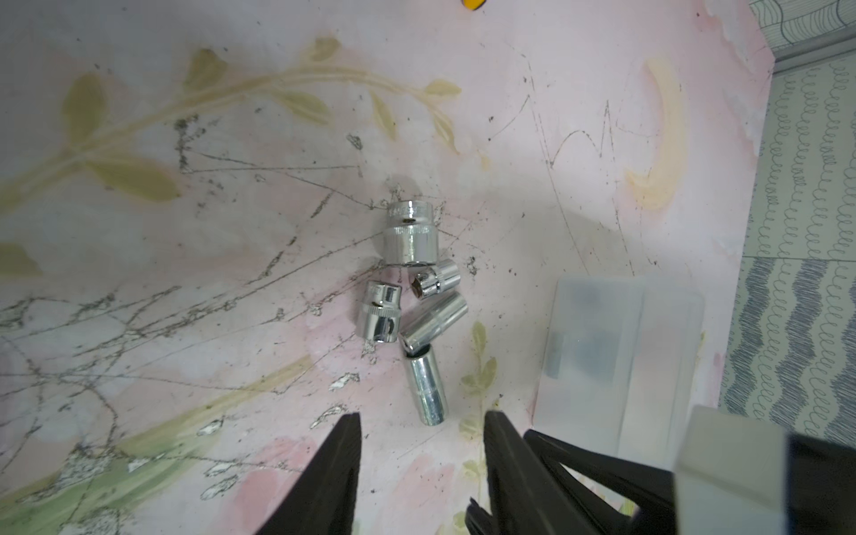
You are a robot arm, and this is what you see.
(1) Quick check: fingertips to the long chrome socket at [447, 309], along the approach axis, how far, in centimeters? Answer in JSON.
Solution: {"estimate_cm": 9.8}
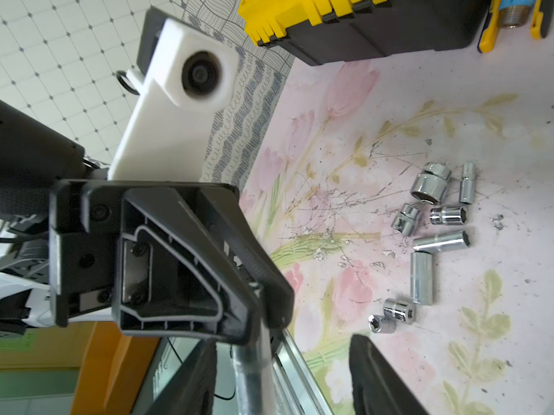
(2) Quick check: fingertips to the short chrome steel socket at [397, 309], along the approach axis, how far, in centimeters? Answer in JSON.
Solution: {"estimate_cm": 13.8}
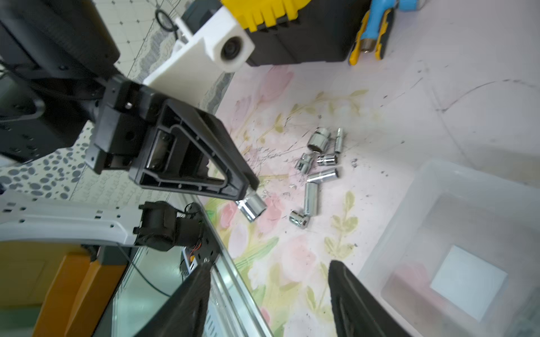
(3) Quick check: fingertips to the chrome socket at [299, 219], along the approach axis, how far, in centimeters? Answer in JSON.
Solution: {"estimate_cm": 16.6}
